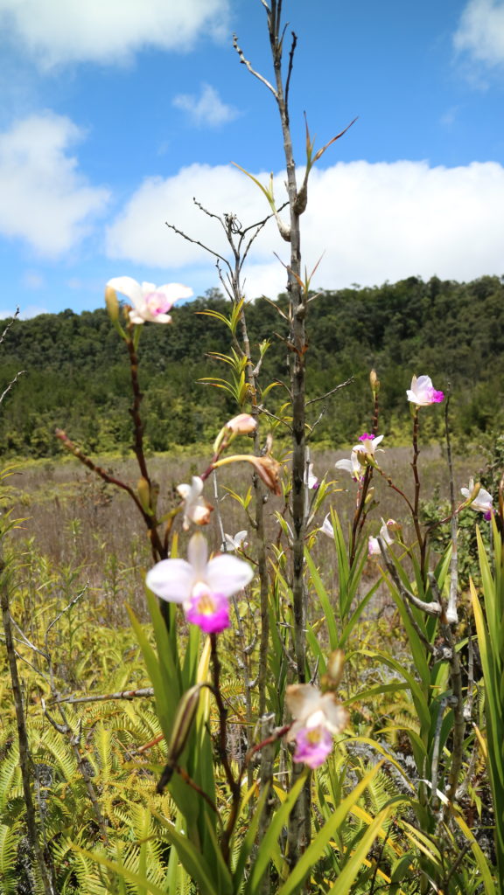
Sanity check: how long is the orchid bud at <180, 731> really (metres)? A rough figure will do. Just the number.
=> 0.07
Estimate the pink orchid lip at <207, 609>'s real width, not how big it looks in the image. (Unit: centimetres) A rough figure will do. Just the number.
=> 3
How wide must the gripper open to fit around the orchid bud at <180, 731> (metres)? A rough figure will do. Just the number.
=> 0.01
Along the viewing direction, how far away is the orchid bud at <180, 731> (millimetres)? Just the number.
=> 385
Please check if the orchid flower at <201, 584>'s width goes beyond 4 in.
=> No
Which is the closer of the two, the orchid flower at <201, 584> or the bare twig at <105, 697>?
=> orchid flower
